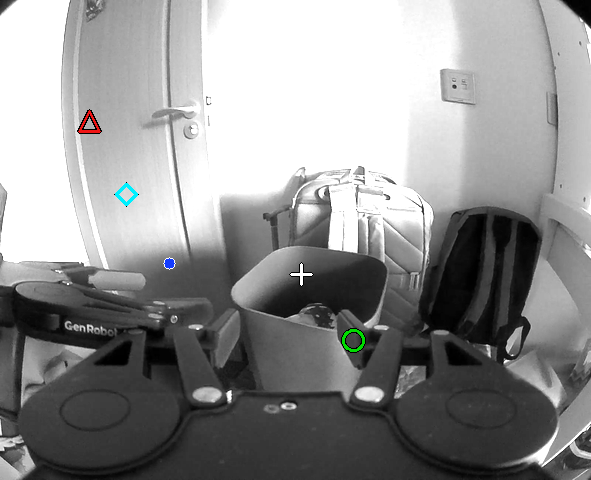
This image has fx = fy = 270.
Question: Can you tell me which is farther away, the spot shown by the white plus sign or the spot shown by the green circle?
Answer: the spot shown by the white plus sign

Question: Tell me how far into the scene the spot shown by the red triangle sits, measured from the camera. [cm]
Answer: 74.8cm

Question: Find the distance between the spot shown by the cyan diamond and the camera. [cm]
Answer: 85.6cm

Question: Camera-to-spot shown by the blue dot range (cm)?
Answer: 94.5cm

